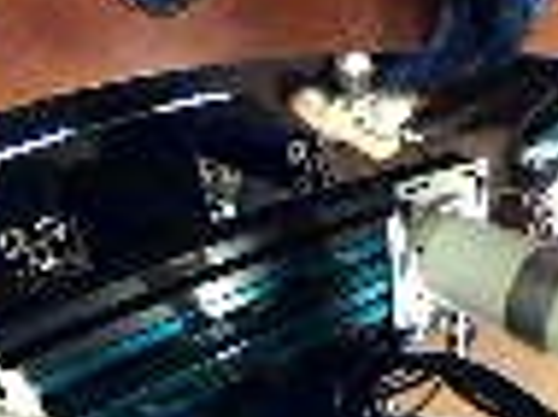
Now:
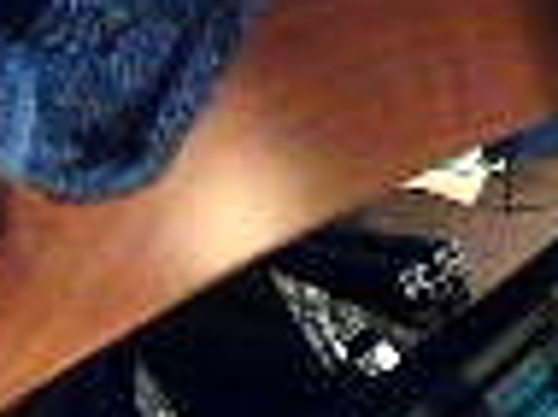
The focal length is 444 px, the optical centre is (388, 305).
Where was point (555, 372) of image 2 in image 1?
[384, 246]
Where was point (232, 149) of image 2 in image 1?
[211, 13]
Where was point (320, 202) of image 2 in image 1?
[244, 50]
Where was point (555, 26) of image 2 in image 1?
[408, 1]
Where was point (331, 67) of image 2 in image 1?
out of view
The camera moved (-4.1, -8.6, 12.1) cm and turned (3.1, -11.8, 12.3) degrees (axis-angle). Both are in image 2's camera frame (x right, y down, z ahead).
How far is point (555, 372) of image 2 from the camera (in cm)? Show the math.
Match in image 1: (384, 246)
Lens distortion: too large to triangulate
Depth by eye ~ 29.6 cm
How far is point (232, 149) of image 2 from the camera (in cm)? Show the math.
Match in image 1: (211, 13)
Lens distortion: too large to triangulate
Depth by eye ~ 10.4 cm
